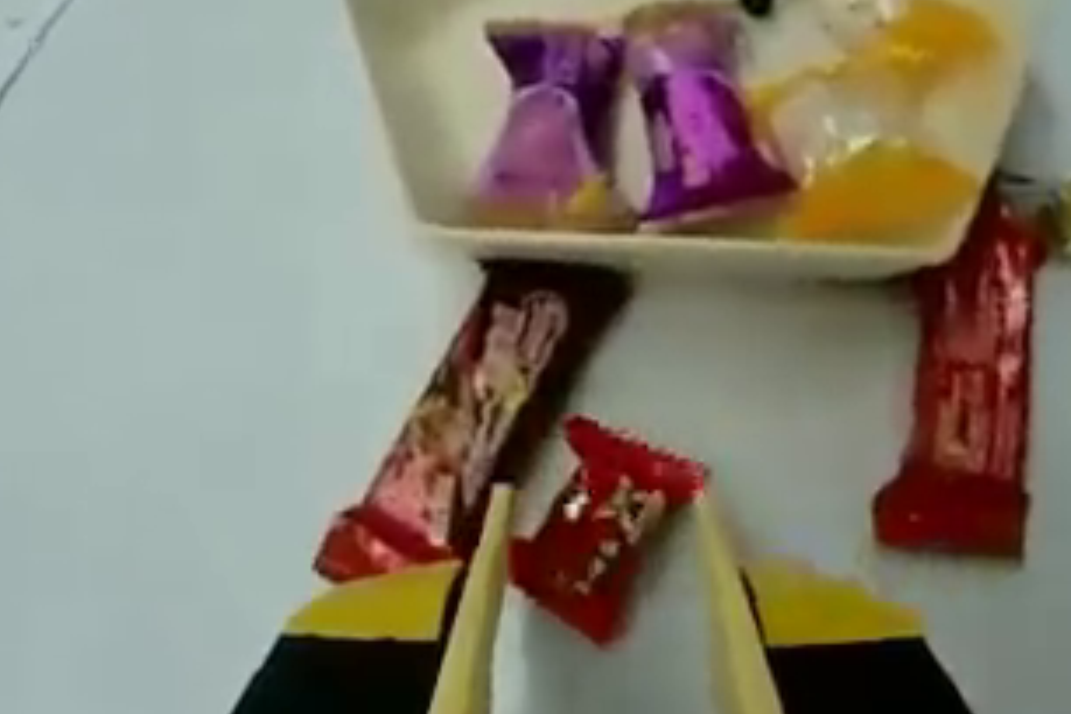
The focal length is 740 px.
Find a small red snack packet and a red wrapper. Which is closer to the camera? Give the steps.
Small red snack packet: pixel (579, 565), depth: about 14.1 cm
Red wrapper: pixel (523, 344), depth: about 16.5 cm
Compare the depths: 14.1 < 16.5
Answer: small red snack packet
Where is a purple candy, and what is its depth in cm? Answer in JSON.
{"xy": [712, 162], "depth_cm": 17.8}
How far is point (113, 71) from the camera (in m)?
0.27
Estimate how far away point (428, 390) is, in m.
0.16
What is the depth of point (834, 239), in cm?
15.6
